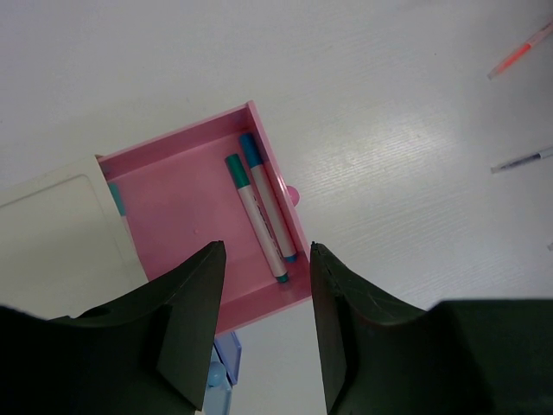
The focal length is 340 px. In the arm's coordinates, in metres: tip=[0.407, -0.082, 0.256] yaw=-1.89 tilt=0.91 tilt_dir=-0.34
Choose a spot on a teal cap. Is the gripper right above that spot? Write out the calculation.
Teal cap: at (235, 166)
Spot straight below the gripper: (267, 235)
Offset right in the image ≈ -0.028 m
Offset up in the image ≈ 0.061 m
Image right, in the arm's axes = (cos(yaw), sin(yaw)) = (cos(-1.89), sin(-1.89)) = (-0.314, -0.949)
Image up, in the arm's axes = (-sin(yaw), cos(yaw)) = (0.949, -0.314)
Move = offset right · image right + offset up · image up = -0.028 · (-0.314, -0.949) + 0.061 · (0.949, -0.314) = (0.067, 0.007) m
Goal = tip + move = (0.407, -0.082) + (0.067, 0.007) = (0.474, -0.075) m
Distance to move = √(0.067² + 0.007²) = 0.067 m
Lined up (within 0.02 m)? 0.067 ≥ 0.02, so no
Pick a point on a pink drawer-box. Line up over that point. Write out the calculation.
Pink drawer-box: at (174, 181)
Spot straight below the gripper: (267, 235)
Offset right in the image ≈ -0.083 m
Offset up in the image ≈ 0.050 m
Image right, in the arm's axes = (cos(yaw), sin(yaw)) = (cos(-1.89), sin(-1.89)) = (-0.314, -0.949)
Image up, in the arm's axes = (-sin(yaw), cos(yaw)) = (0.949, -0.314)
Move = offset right · image right + offset up · image up = -0.083 · (-0.314, -0.949) + 0.050 · (0.949, -0.314) = (0.074, 0.063) m
Goal = tip + move = (0.407, -0.082) + (0.074, 0.063) = (0.481, -0.019) m
Distance to move = √(0.074² + 0.063²) = 0.097 m
Lined up already (within 0.02 m)? 0.097 ≥ 0.02, so no
